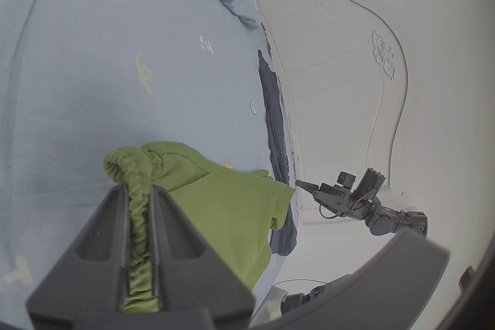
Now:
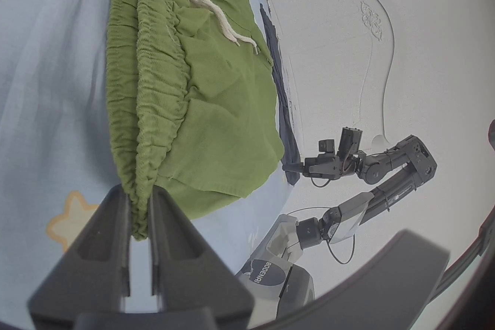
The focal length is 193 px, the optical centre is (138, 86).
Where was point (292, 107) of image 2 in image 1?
[295, 157]
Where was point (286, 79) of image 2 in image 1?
[289, 129]
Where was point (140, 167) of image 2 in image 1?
moved
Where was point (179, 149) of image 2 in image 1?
out of view
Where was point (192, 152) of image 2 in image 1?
out of view
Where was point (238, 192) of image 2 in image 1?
out of view
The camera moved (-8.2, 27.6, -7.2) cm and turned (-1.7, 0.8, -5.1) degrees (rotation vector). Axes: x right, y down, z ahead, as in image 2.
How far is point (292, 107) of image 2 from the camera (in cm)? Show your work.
In image 1: (295, 157)
Lens distortion: too large to triangulate
Depth by eye ≈ 81.4 cm
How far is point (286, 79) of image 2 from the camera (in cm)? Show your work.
In image 1: (289, 129)
Lens distortion: too large to triangulate
Depth by eye ≈ 83.3 cm
